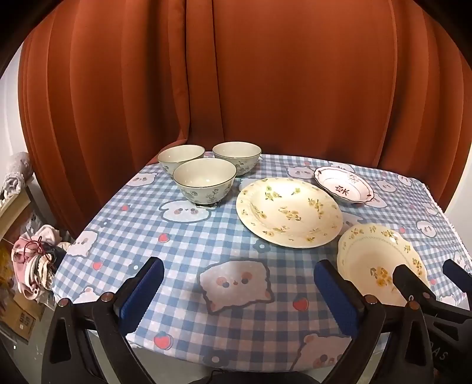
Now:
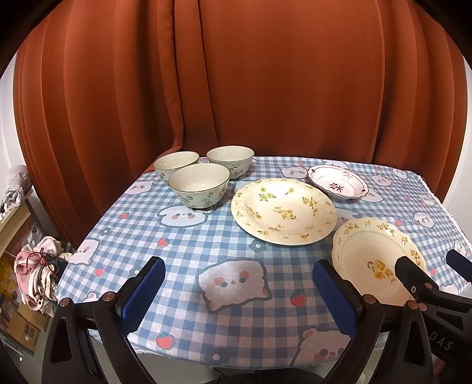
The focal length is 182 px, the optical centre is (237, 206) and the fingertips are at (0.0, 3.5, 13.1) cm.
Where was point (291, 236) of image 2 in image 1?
[296, 238]
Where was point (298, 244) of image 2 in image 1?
[303, 246]
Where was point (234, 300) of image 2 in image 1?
[236, 302]
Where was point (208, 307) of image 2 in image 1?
[208, 307]
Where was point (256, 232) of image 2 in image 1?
[261, 232]
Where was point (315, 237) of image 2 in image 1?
[321, 240]
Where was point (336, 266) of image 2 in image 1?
[340, 271]
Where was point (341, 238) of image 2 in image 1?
[346, 243]
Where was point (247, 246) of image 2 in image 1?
[250, 246]
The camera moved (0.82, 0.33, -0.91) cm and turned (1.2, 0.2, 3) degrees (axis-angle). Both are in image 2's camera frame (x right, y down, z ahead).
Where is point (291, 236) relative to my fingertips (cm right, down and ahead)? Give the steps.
Same point in image 1: (296, 238)
Lens distortion: small
Without the rotation = (296, 238) rotated by (-1.2, -0.2, -3) degrees = (297, 239)
Parallax in x = 297 - 291 = 6 px, too small to triangulate
Depth by eye ≈ 27.1 cm
Right of the camera ≈ 8.2 cm
Down from the camera ≈ 4.5 cm
From the fingertips = (right, down, depth) - fingertips = (8.2, 4.5, 27.1) - (0.0, 3.5, 13.1) = (8.2, 1.0, 14.0) cm
Between the fingers? no
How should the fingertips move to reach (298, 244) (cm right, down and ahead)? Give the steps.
Same point in image 1: (303, 246)
Lens distortion: small
Without the rotation = (303, 246) rotated by (-1.2, -0.2, -3) degrees = (305, 246)
Parallax in x = 305 - 298 = 7 px, too small to triangulate
Depth by eye ≈ 25.9 cm
Right of the camera ≈ 9.1 cm
Down from the camera ≈ 5.6 cm
From the fingertips = (right, down, depth) - fingertips = (9.1, 5.6, 25.9) - (0.0, 3.5, 13.1) = (9.1, 2.1, 12.8) cm
Between the fingers? no
